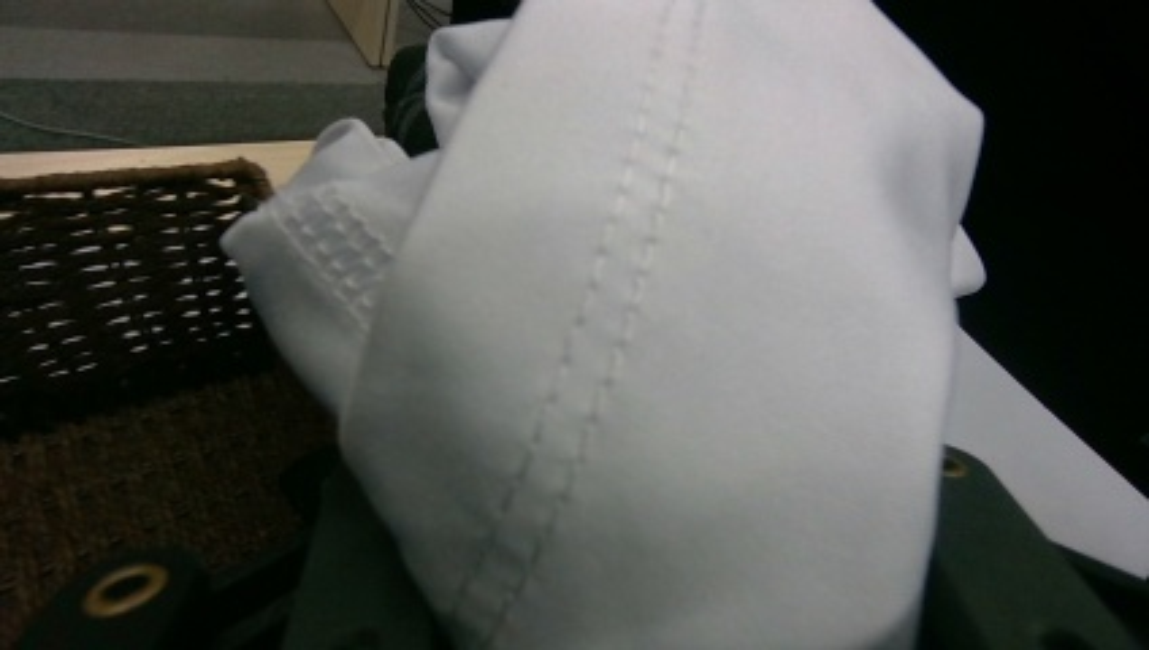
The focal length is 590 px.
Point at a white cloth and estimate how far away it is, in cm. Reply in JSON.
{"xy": [651, 337], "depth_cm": 6.0}
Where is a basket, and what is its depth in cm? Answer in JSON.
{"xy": [107, 272], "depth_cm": 23.4}
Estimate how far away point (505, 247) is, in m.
0.062
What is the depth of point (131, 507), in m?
0.247
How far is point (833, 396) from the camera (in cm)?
6.1
